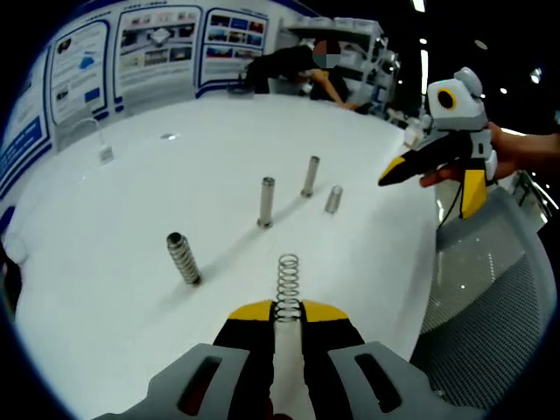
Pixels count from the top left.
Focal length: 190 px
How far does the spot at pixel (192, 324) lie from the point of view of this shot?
4.5 in.
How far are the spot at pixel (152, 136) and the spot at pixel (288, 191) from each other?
16.6 in.
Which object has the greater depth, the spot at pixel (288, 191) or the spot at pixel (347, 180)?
The spot at pixel (347, 180).
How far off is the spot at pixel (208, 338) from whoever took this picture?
4.3 in.
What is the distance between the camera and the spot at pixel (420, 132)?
24.8 in.
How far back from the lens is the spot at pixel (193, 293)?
5.3 in.
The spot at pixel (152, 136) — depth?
15.0 in.
